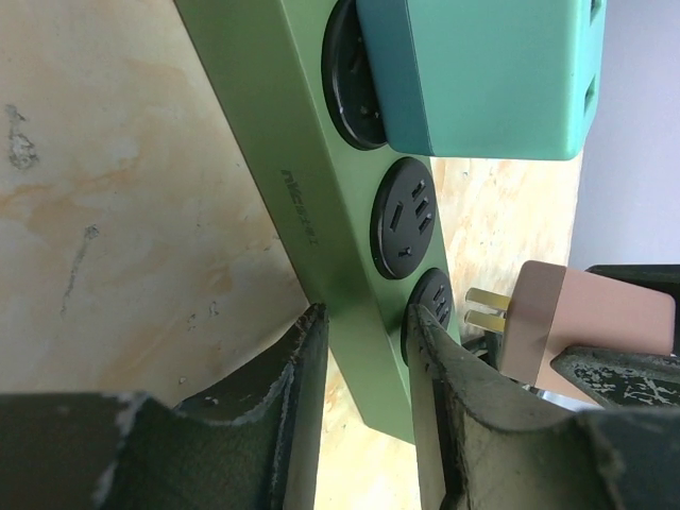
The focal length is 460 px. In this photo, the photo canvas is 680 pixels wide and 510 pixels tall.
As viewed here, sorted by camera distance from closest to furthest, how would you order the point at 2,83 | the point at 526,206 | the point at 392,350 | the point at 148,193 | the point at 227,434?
the point at 227,434, the point at 2,83, the point at 148,193, the point at 392,350, the point at 526,206

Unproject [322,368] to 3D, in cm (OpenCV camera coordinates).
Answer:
(-0.5, 3.1, 12.6)

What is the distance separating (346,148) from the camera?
0.109 m

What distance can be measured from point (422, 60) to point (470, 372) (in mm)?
64

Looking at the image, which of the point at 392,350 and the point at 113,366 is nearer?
the point at 113,366

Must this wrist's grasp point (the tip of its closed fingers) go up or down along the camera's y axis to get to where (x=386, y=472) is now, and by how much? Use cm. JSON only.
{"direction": "down", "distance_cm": 9.1}

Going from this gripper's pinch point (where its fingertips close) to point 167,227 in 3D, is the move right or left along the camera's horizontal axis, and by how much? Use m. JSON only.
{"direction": "left", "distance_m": 0.048}

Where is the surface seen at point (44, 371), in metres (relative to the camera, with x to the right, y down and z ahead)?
(-0.057, 0.022, 0.091)

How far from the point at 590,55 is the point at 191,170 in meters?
0.088

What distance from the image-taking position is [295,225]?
12.9cm

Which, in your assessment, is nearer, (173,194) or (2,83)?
(2,83)

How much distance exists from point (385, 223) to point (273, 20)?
0.187 ft

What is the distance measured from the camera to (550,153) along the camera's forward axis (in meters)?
0.093

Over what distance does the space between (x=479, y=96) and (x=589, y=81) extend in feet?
0.072

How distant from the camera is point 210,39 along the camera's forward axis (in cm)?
9.9

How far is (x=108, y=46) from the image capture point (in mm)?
90

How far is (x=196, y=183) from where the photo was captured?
0.364ft

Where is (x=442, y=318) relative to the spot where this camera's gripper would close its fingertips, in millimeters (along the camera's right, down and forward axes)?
(30, 4, 21)

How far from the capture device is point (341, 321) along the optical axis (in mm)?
151

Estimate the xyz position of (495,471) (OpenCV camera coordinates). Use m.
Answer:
(0.018, 0.025, 0.053)

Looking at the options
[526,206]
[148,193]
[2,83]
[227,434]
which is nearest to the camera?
[227,434]

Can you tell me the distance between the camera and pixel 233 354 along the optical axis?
131 mm

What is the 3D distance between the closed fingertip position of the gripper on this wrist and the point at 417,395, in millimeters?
40

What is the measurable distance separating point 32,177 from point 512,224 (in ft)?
1.046

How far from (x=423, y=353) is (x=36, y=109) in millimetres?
88

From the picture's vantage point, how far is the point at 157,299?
10.8 cm

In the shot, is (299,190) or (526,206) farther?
(526,206)
